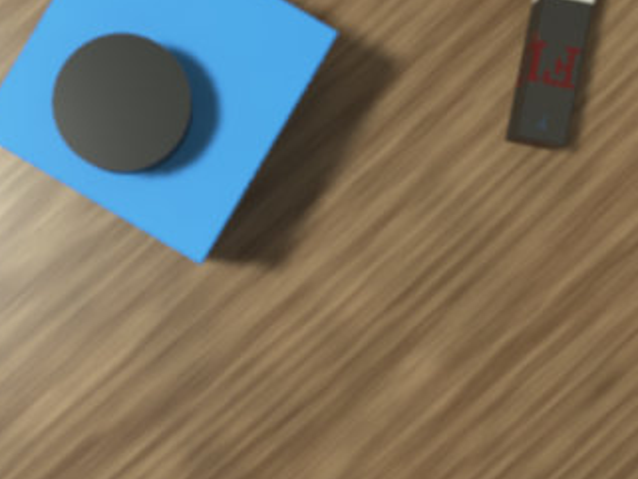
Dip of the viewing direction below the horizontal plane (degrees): 85
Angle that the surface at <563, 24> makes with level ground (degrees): 0
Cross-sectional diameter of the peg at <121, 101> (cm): 3.8
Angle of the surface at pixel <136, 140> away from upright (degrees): 90
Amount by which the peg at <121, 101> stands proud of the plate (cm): 1.7
